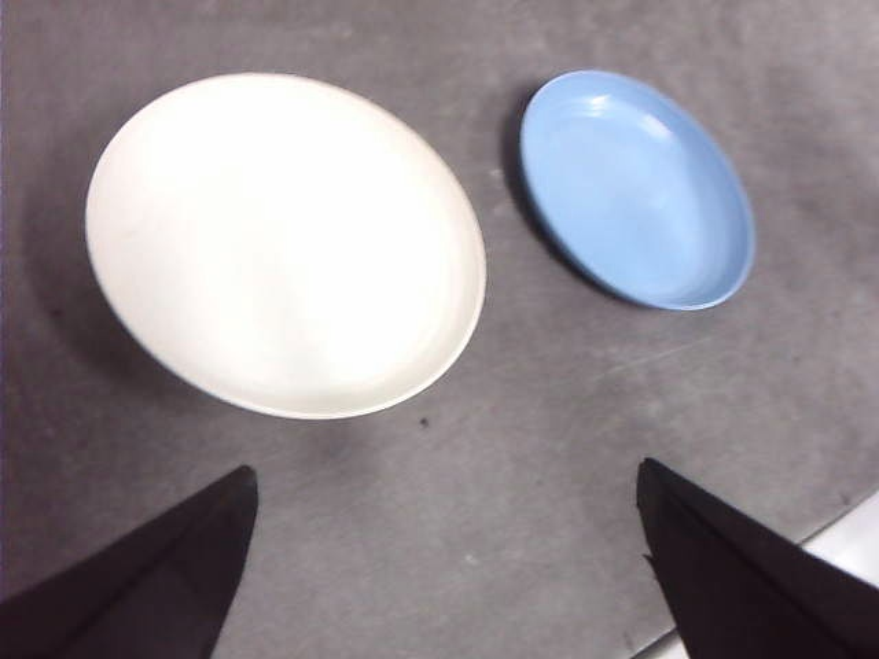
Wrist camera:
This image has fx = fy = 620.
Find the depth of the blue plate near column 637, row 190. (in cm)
Looks like 47.7 cm.
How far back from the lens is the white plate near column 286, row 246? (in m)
Its depth is about 0.342 m.
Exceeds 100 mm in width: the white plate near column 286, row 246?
yes
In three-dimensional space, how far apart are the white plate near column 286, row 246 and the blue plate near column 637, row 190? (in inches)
Around 10.9 in, point to point.
